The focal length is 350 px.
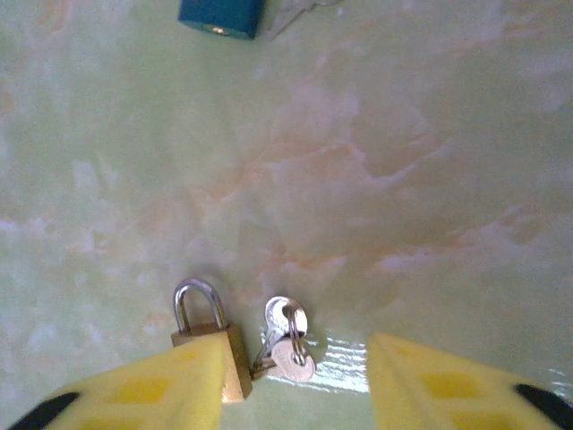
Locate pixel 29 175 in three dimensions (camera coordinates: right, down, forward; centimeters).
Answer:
(-11.4, -1.8, 15.2)

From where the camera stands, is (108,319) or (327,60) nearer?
(327,60)

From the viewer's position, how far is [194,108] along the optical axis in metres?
0.12

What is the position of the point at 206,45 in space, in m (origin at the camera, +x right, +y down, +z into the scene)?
(-0.027, -0.055, 0.113)

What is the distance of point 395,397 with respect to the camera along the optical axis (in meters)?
0.07

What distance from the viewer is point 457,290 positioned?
9.4 cm

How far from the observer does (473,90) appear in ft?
0.29

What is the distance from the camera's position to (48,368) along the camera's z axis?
0.16 metres

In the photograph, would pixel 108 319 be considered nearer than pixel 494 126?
No

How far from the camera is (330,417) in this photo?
11.3 cm

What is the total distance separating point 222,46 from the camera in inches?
4.36

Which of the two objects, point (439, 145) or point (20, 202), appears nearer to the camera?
point (439, 145)

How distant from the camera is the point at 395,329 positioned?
10.2 cm

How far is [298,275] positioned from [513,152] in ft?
0.22

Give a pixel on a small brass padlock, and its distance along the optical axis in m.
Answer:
(235, 360), 0.113 m

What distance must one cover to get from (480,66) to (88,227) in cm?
14.8

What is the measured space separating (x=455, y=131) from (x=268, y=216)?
59mm
